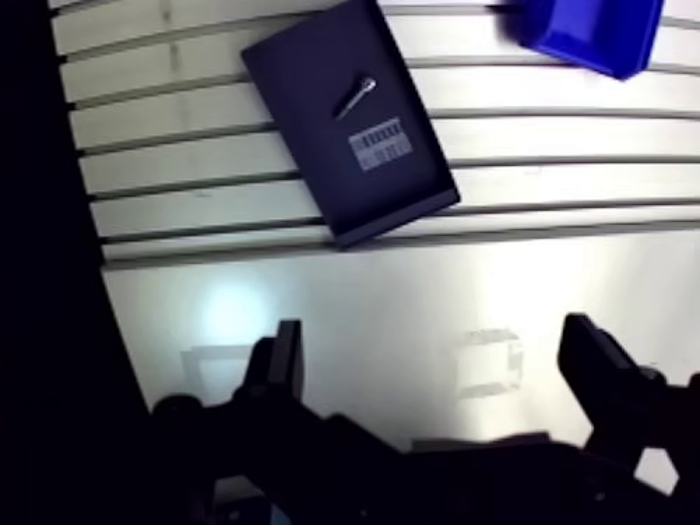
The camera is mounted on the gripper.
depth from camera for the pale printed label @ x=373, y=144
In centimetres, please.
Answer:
Around 49.1 centimetres.
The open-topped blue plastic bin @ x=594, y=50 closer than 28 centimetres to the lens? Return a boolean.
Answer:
False
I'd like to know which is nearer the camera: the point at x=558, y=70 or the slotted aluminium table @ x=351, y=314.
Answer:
The point at x=558, y=70.
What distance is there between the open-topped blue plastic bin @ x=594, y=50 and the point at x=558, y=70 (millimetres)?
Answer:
About 42 millimetres, straight-line.
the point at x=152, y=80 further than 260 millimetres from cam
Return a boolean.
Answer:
True
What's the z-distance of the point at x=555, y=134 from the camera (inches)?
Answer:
The depth is 19.4 inches.
